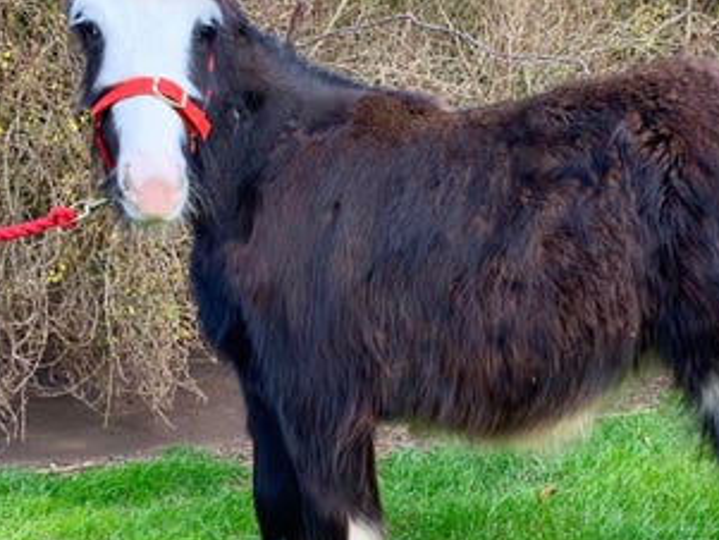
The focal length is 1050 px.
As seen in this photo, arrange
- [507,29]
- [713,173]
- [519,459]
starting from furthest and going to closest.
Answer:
[507,29] → [519,459] → [713,173]

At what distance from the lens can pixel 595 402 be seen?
2811 millimetres

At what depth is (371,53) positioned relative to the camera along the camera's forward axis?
5.73m

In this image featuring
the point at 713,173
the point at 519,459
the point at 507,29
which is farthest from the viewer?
the point at 507,29

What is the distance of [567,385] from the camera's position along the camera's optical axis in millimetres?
2716

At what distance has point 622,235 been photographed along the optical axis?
8.52 feet

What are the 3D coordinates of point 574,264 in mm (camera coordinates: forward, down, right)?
(2601, -15, 538)

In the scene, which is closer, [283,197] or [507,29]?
[283,197]

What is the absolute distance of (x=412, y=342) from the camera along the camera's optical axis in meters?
2.72

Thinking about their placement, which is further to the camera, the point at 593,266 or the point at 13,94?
the point at 13,94

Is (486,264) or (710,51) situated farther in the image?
(710,51)

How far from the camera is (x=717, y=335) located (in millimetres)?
2622

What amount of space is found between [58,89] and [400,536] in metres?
2.72

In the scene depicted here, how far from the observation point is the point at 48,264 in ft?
16.8

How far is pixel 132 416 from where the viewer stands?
5941mm

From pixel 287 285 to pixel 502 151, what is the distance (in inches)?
26.0

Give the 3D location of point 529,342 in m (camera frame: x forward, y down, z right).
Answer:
(2.65, 0.19, 0.43)

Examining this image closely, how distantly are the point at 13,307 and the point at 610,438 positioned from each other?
2.97 meters

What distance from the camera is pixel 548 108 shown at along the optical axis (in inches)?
109

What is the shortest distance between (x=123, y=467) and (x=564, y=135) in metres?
3.06

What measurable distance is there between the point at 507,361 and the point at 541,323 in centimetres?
13

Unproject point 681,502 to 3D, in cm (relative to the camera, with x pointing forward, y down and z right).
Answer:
(406, 92, 127)

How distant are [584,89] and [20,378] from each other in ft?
12.6
